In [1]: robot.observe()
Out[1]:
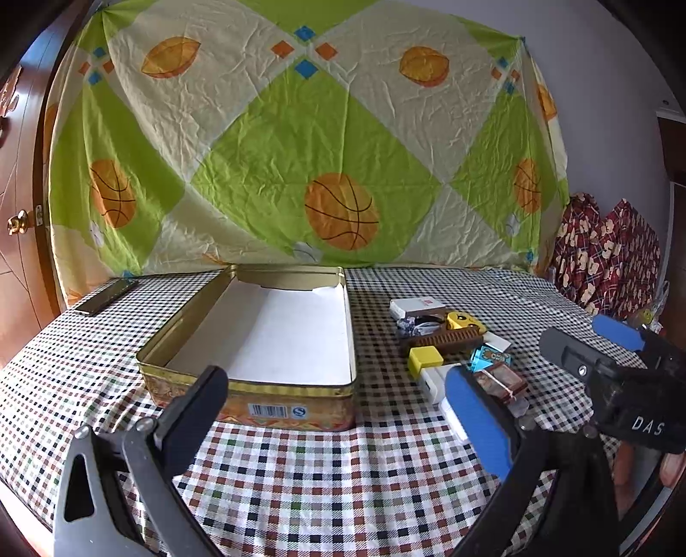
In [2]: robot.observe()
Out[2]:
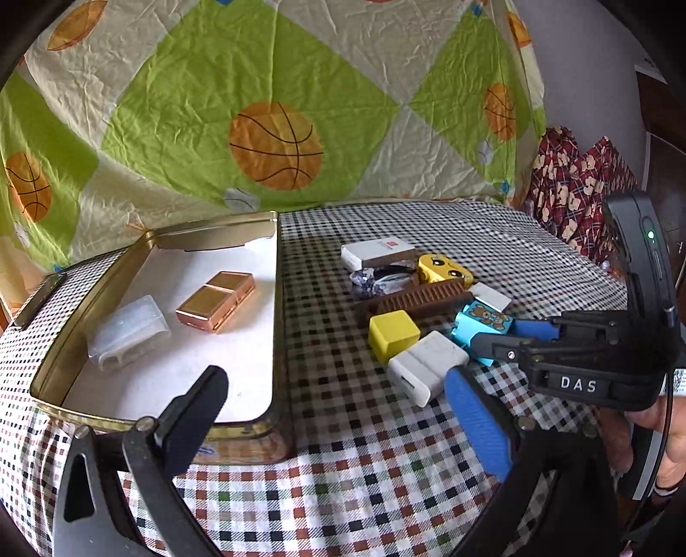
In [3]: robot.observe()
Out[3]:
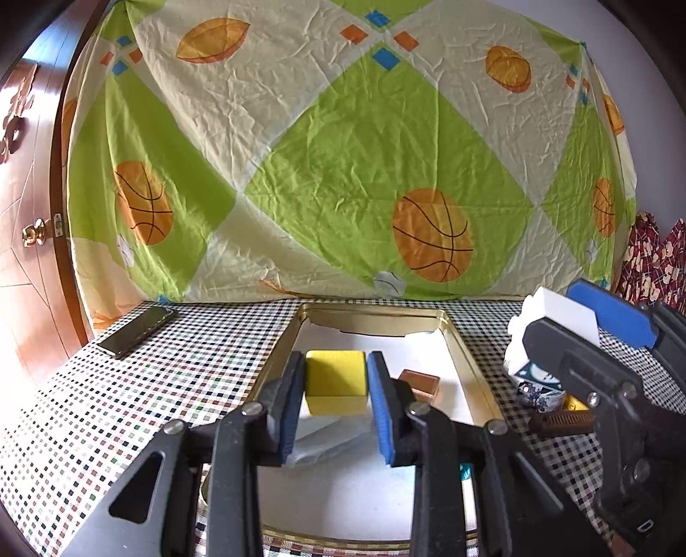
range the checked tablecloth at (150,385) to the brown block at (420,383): 30 centimeters.
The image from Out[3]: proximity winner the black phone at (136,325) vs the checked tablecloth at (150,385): The checked tablecloth.
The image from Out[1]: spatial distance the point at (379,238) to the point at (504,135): 46 centimeters.
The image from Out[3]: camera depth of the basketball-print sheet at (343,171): 36 centimeters.
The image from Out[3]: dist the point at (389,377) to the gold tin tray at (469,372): 18 centimeters.
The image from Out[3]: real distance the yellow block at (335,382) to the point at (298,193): 33 centimeters.
